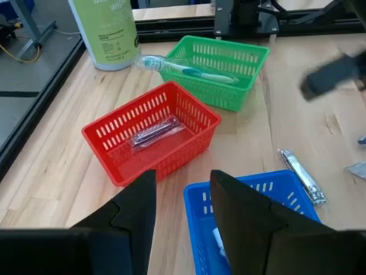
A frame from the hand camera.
What translation, sideways and vertical only, points the jaws at the green basket at pixel x=244, y=57? Roughly is fine.
right: 13 cm, then up: 4 cm
Estimate the left/right move needed to align the gripper with the red basket at pixel x=118, y=153. Roughly is fine.
left: 7 cm
How far are the tips of the gripper jaws from the toothbrush at pixel x=183, y=70? Roughly is fine.
31 cm
